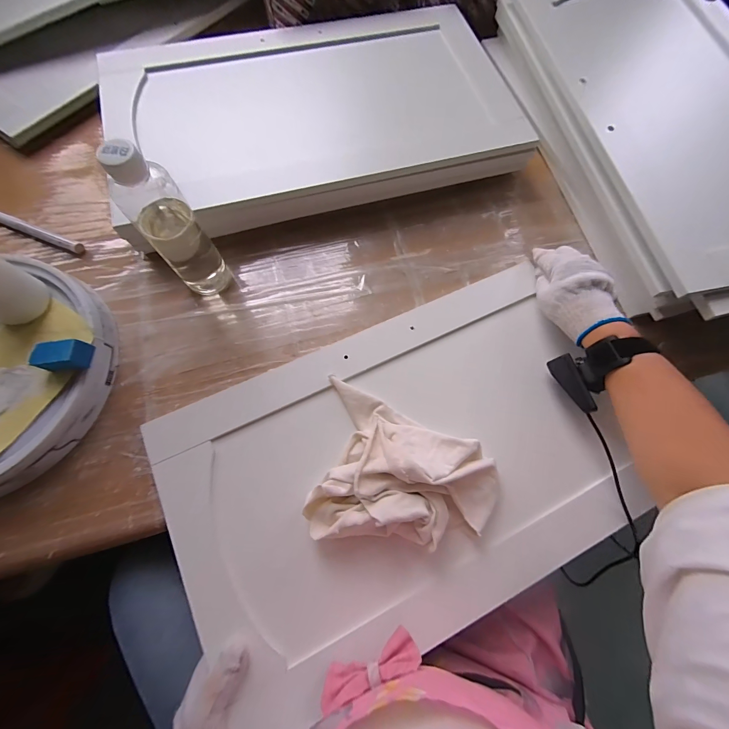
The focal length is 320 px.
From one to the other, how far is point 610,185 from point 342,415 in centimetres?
46.5

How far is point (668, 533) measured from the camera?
241 millimetres

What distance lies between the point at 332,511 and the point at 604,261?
1.682 feet

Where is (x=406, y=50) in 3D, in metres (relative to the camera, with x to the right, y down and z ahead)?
(0.073, -0.552, 0.568)

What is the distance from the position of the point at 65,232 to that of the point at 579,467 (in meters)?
0.739

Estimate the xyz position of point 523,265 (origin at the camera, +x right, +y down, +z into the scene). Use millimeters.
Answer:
(226, -140, 458)

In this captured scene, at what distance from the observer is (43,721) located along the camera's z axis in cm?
82.0

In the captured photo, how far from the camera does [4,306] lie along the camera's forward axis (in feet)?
1.193

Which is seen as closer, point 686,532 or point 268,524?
point 686,532

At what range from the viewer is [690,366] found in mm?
460

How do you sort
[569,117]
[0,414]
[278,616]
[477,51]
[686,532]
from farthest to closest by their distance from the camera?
[477,51] → [569,117] → [0,414] → [278,616] → [686,532]

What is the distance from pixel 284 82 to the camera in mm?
581

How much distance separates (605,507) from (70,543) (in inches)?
22.99

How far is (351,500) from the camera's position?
0.350m

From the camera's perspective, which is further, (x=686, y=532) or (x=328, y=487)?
(x=328, y=487)

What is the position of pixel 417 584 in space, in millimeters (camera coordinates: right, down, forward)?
(56, 231, 340)

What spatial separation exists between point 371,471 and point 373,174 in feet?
1.403

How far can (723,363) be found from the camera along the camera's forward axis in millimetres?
458

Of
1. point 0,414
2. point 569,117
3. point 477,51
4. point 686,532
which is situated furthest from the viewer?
point 477,51

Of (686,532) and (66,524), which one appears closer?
(686,532)

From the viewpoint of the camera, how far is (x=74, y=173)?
512mm

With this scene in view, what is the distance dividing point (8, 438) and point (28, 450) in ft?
0.123

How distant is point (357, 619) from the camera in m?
0.331
